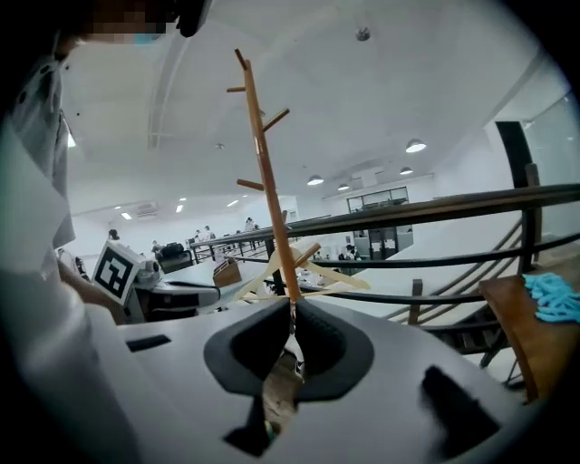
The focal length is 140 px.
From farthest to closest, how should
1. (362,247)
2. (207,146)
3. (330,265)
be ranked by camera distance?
1. (362,247)
2. (207,146)
3. (330,265)

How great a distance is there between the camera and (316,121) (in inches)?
109.97

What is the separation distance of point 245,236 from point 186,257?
1.661 m

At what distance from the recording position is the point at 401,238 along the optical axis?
5436 millimetres

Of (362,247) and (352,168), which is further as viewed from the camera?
(362,247)

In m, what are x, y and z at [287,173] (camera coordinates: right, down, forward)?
(-0.144, -2.259, 5.065)

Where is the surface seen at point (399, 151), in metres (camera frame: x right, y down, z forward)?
(3.956, -2.947, 3.850)

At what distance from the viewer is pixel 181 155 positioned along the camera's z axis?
8.484 feet

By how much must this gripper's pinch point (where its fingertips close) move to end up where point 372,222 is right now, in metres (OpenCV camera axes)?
(0.327, -0.090, 0.393)

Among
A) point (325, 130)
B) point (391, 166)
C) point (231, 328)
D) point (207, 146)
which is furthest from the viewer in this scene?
point (391, 166)

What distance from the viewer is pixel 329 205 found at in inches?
271.19

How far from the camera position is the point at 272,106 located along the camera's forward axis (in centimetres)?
222.2

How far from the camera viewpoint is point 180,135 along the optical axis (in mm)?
2211

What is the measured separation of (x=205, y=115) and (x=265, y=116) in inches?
50.52

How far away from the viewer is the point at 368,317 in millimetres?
66

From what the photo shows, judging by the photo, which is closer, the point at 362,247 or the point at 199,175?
the point at 199,175

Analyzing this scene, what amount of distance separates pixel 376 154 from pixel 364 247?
4644 mm

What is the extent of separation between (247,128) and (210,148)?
3.459 feet

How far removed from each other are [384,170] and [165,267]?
741.7 centimetres

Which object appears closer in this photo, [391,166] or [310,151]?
[310,151]

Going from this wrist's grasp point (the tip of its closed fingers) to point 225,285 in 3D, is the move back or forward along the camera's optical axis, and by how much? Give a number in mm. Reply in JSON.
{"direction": "forward", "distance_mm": 606}

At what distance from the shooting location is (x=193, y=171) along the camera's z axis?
10.439 ft

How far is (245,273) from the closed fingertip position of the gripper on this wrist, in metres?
0.846

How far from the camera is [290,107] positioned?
2304 millimetres

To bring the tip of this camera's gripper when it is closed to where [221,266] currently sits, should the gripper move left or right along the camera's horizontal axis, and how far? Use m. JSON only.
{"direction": "left", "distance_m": 0.436}

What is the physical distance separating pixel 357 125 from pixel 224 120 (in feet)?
10.684

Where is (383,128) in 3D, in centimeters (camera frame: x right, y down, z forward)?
(256.9, -288.9, 284.9)
